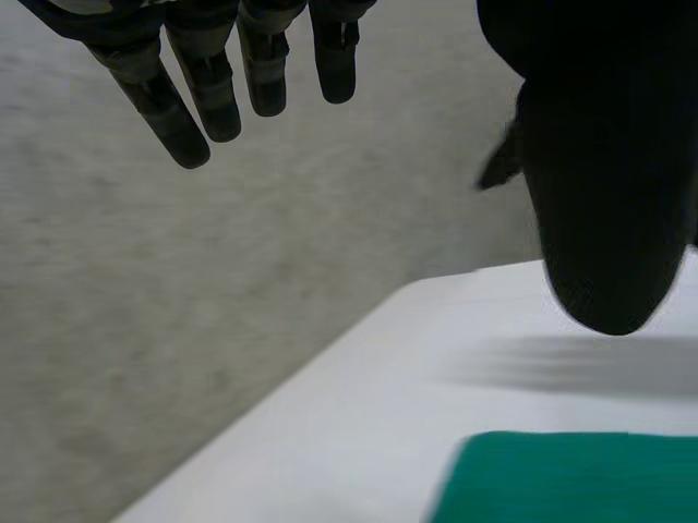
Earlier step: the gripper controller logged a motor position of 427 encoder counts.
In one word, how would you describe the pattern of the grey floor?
Mottled
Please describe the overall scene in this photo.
Dark robotic fingers hang down at the upper left, and a large dark form extends down from the upper right. Below them is a white surface with a green item at the bottom edge. A grey floor fills much of the left side.
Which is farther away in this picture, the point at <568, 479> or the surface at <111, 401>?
The surface at <111, 401>
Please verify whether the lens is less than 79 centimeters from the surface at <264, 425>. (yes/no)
Yes
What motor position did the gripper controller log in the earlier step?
The logged motor position was 427 encoder counts.
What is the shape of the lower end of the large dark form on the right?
Its lower end is rounded and tapers downward.
